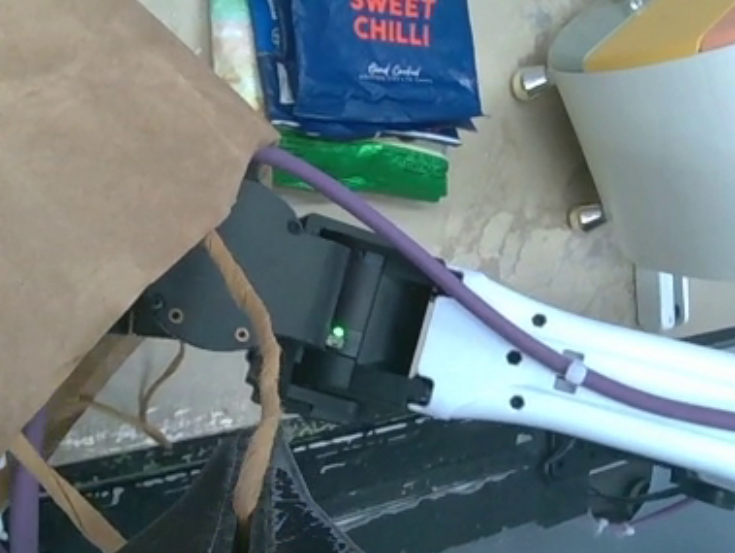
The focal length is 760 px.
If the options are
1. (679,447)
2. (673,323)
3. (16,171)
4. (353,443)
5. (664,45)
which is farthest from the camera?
(673,323)

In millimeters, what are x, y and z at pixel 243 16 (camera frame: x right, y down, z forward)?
(-75, -155, 455)

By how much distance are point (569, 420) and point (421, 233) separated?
0.290m

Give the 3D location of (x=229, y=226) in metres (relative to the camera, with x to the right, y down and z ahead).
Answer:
(-0.043, -0.015, 0.233)

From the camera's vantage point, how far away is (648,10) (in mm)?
535

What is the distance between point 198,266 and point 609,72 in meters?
0.367

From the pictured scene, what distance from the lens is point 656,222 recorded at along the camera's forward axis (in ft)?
1.838

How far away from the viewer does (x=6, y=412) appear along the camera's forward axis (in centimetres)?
17.9

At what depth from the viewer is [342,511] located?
1.771 ft

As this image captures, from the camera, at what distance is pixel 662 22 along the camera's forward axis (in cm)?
50.5

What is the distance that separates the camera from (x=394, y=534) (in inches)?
22.34

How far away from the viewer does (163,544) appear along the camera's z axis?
0.087m

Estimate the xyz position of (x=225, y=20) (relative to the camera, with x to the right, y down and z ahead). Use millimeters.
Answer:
(-85, -152, 452)

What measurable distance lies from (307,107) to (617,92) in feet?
0.682

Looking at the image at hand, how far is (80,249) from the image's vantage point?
0.191m

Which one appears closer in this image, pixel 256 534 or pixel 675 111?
pixel 256 534

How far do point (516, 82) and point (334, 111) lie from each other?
0.210 m

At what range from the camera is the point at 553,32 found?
634 millimetres

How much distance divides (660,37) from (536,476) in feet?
1.174

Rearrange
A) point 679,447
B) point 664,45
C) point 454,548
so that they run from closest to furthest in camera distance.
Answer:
point 679,447 < point 664,45 < point 454,548

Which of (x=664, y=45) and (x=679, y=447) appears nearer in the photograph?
(x=679, y=447)

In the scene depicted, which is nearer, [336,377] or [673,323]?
[336,377]

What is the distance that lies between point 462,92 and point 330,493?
0.289 metres
